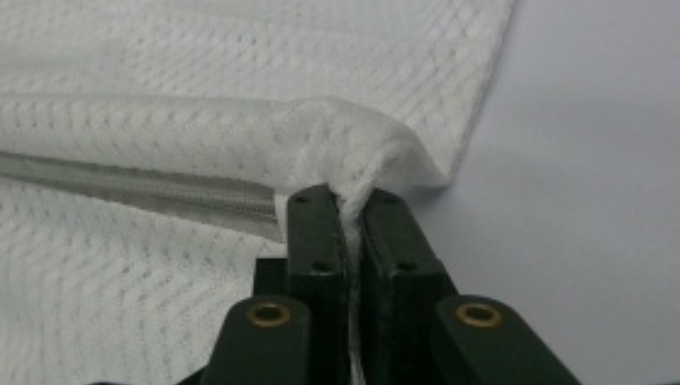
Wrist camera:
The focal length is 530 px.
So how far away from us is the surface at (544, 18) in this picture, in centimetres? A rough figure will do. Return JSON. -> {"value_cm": 18}
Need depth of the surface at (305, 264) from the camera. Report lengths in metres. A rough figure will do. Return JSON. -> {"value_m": 0.08}
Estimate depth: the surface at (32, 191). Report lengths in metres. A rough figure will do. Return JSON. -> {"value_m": 0.17}
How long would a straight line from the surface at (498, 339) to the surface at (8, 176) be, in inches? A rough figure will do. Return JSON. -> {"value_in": 7}
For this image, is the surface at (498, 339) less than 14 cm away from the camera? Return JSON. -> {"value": true}
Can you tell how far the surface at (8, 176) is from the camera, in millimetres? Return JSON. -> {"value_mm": 171}
